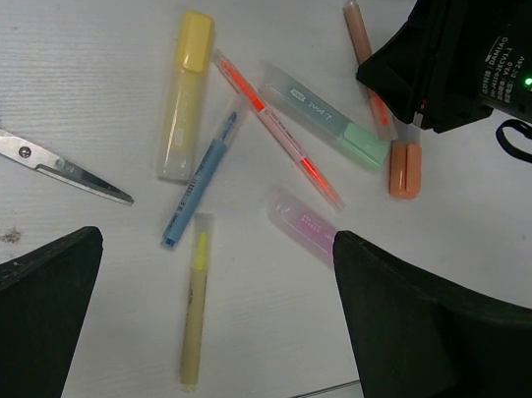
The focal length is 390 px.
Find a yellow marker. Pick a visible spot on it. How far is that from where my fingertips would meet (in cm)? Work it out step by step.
Where the fingertips would meet: at (214, 236), depth ~ 14.9 cm
Yellow marker: at (184, 110), depth ~ 25.7 cm
Ahead = object depth - fingertip depth = 25.7 - 14.9 = 10.8 cm
Right of the fingertips ~ -2.4 cm
Down from the fingertips ~ -7.2 cm
Straight-line distance = sqrt(ahead**2 + right**2 + down**2) = sqrt(10.8**2 + (-2.4)**2 + (-7.2)**2) = 13.2 cm
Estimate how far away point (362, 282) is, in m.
0.117
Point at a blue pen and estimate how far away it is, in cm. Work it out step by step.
Position in the image: (236, 115)
Edge pixels: (166, 245), (245, 97)
Apparent size = sqrt((245 - 166)**2 + (245 - 97)**2) = 168 px
Actual size ~ 12.1 cm
Distance from the camera = focal length * actual size / apparent size = 390 * 12.1 / 168 = 28.1 cm
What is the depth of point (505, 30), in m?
0.187
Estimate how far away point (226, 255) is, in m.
0.272
